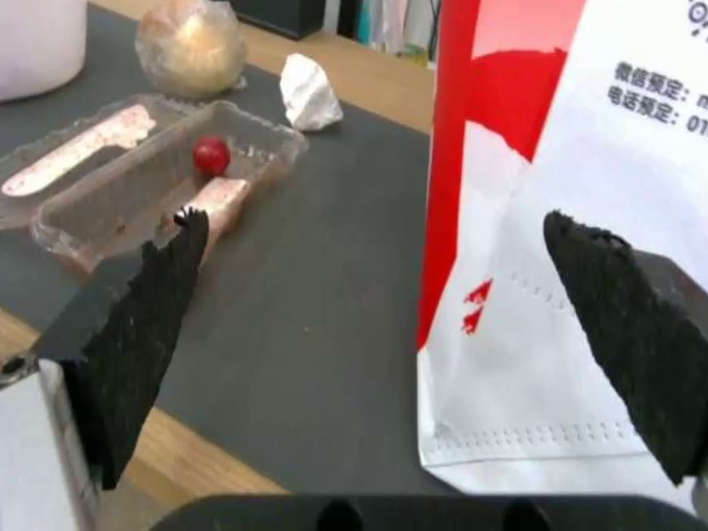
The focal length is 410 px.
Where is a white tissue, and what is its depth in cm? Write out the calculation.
Position in the image: (311, 103)
Edges: (283, 102), (328, 81)
Span in pixels = sqrt((328 - 283)**2 + (102 - 81)**2) = 50 px
Real span ~ 5.3 cm
Distance from the camera = focal length * real span / span in pixels = 410 * 5.3 / 50 = 43.5 cm
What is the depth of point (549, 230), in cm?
12.2
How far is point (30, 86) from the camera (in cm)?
39.1
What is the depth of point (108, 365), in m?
0.074
